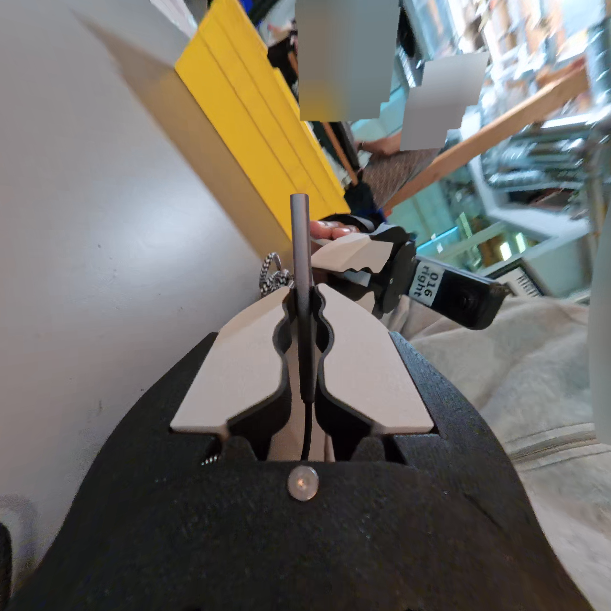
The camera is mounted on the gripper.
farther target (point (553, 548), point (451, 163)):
point (451, 163)
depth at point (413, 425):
6.4 cm
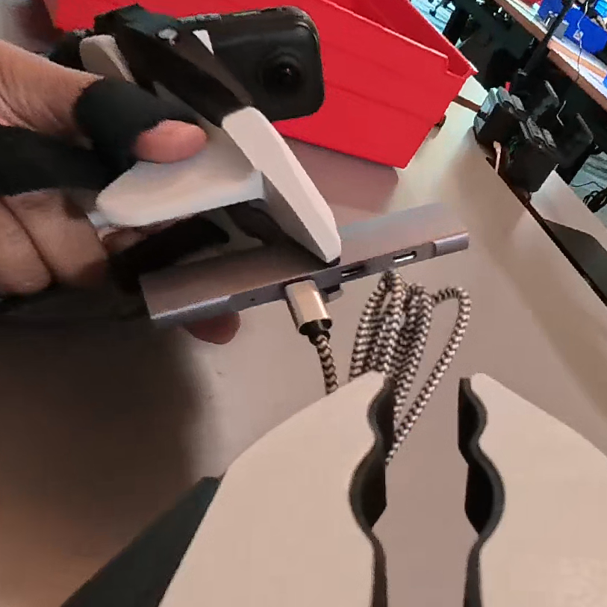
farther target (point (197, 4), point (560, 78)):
point (560, 78)
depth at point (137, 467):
23.2 cm
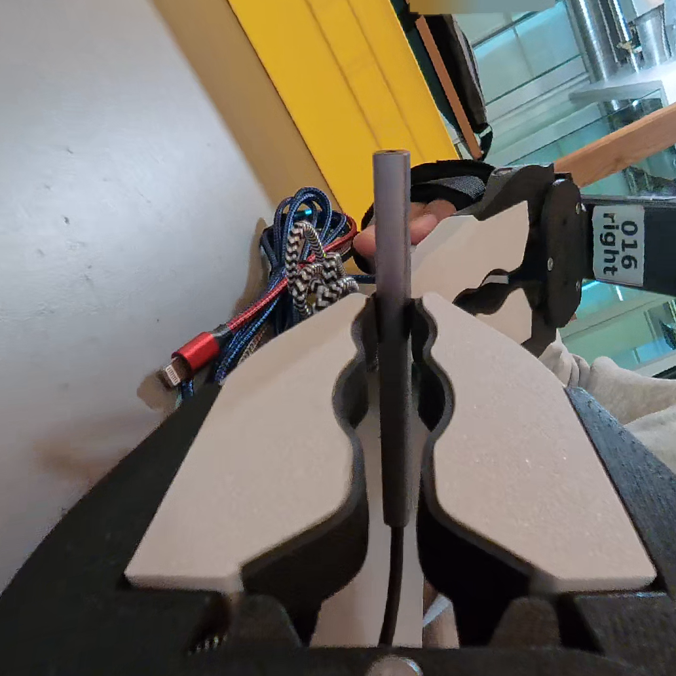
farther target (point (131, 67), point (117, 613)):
point (131, 67)
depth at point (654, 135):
251.6 cm
